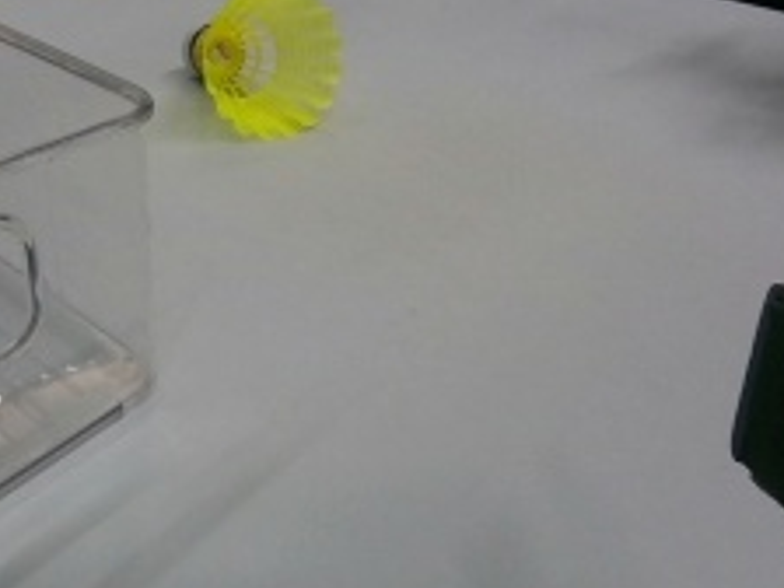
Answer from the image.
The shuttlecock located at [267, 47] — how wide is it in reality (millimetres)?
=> The shuttlecock located at [267, 47]: about 63 millimetres.
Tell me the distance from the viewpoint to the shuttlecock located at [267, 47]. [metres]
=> It's roughly 0.324 metres from the lens.
